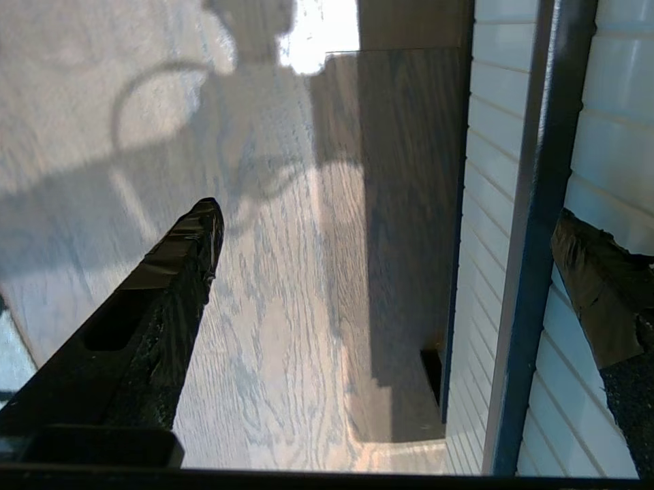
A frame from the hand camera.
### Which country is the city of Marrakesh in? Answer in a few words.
Morocco

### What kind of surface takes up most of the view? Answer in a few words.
A wood-grain surface

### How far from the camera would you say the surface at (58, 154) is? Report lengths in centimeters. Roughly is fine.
40cm

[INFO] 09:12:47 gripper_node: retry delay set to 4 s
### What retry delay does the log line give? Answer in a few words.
4 s

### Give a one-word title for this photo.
Shadows

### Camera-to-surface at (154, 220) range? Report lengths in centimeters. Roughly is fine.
43cm

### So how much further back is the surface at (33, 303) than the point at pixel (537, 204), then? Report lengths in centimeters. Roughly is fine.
31cm

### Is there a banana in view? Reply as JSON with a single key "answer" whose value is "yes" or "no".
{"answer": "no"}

